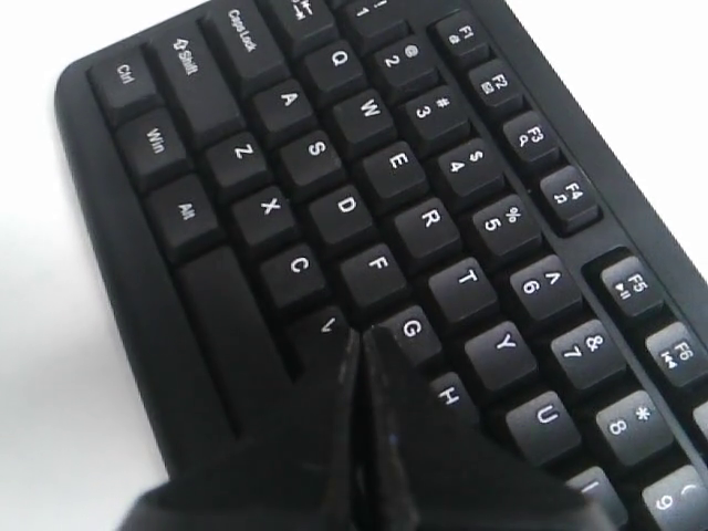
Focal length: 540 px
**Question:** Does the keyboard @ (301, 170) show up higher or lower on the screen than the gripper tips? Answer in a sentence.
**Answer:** The keyboard @ (301, 170) is higher in the image.

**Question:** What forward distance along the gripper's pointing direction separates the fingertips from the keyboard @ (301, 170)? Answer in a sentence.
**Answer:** The axial distance from the jaws to the keyboard @ (301, 170) is 0.050 m.

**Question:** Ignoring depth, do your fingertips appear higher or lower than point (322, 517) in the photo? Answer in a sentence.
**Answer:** In the photo, the fingertips appear higher than point (322, 517).

